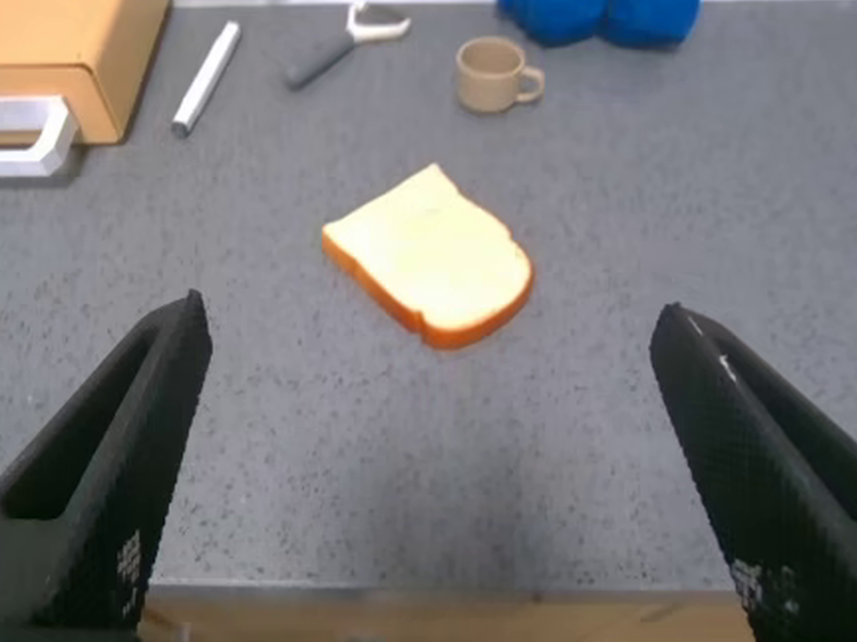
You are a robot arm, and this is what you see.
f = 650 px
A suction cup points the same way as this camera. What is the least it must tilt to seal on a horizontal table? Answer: 34°.
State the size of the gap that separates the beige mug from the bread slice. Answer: 3.8 inches.
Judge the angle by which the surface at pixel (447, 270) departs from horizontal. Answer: 1°.
